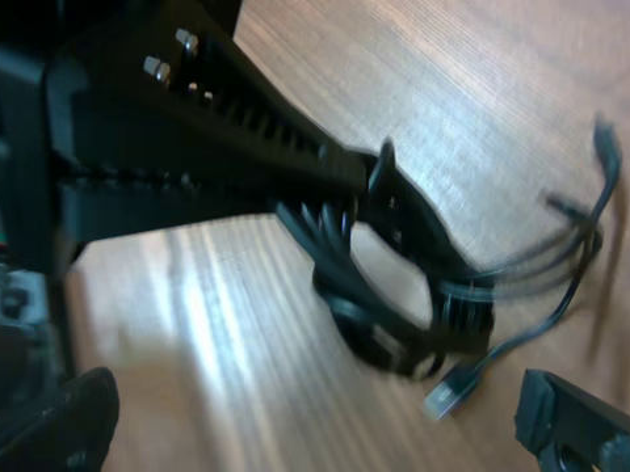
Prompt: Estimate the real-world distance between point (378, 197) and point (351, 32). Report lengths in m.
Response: ~0.262 metres.

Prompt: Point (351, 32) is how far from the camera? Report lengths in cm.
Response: ~35.3 centimetres.

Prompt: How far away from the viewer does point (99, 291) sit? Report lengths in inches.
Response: ~14.2 inches.

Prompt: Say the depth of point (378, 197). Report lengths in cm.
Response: ~14.3 centimetres.

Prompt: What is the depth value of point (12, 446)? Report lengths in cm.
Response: ~6.4 centimetres.

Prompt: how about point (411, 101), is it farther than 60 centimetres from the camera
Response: No.

